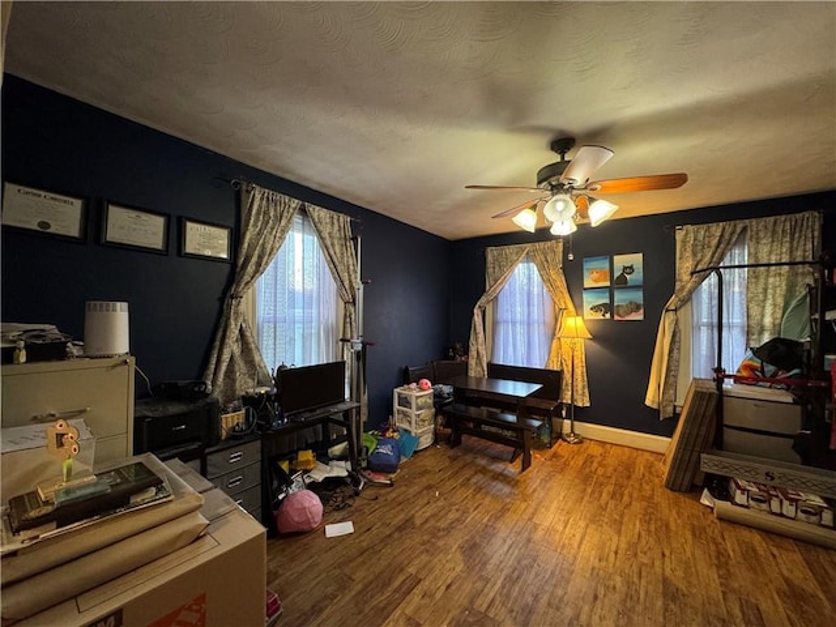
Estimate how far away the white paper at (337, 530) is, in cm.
229.9
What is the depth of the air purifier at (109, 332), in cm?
154.8
